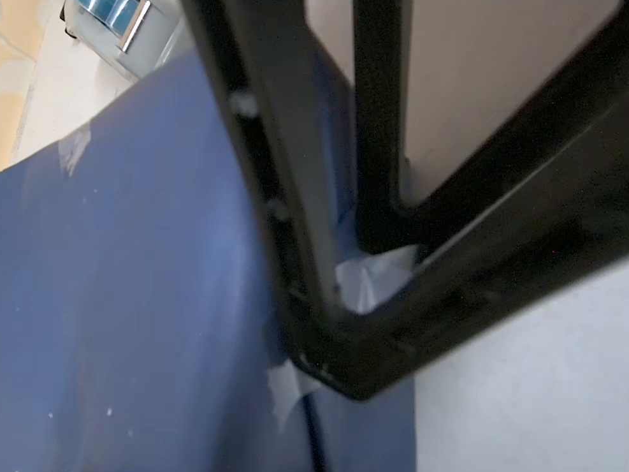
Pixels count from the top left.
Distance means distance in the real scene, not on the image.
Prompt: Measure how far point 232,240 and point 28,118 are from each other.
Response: 43.6 centimetres

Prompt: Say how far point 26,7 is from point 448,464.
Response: Roughly 57.3 centimetres.

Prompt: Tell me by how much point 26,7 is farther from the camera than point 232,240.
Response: Point 26,7 is 36.5 centimetres farther back.

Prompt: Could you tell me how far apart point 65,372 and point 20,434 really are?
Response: I get 2.9 centimetres.

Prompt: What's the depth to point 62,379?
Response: Maybe 9.8 centimetres.

